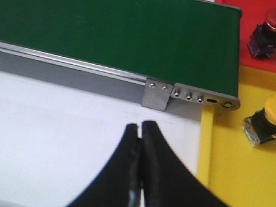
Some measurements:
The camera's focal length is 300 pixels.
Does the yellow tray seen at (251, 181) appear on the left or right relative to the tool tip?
Right
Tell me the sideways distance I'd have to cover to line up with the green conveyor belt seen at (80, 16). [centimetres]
8.2 cm to the left
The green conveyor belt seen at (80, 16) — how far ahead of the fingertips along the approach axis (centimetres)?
29.7 cm
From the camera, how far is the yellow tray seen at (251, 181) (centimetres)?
36.1 cm
